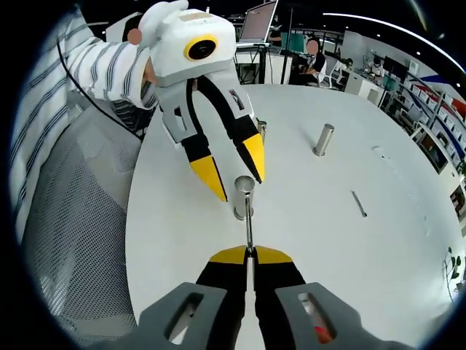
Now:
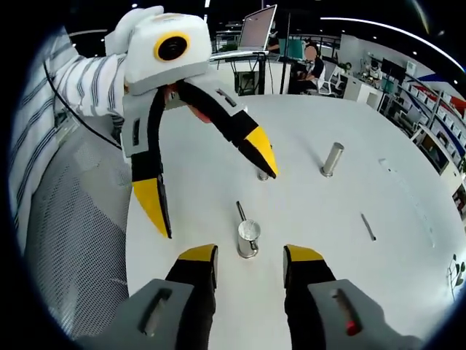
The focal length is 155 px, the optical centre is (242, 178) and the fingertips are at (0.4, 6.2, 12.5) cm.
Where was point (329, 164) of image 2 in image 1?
[321, 144]
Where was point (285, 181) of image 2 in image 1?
[279, 161]
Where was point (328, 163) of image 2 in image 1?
[320, 143]
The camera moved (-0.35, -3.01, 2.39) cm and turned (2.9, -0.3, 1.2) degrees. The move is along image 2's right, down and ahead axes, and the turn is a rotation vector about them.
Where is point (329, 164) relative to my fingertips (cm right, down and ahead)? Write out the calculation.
Same point in image 1: (321, 144)
Lens distortion: too large to triangulate
Depth by eye ≈ 23.9 cm
Right of the camera ≈ 15.1 cm
Down from the camera ≈ -2.5 cm
Offset = (right, down, depth) - fingertips = (15.1, -2.5, 23.9) - (0.4, 6.2, 12.5) = (14.7, -8.7, 11.4) cm
Between the fingers? no
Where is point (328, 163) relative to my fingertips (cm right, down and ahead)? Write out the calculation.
Same point in image 1: (320, 143)
Lens distortion: too large to triangulate
Depth by eye ≈ 24.0 cm
Right of the camera ≈ 15.0 cm
Down from the camera ≈ -2.6 cm
Offset = (right, down, depth) - fingertips = (15.0, -2.6, 24.0) - (0.4, 6.2, 12.5) = (14.6, -8.8, 11.5) cm
Between the fingers? no
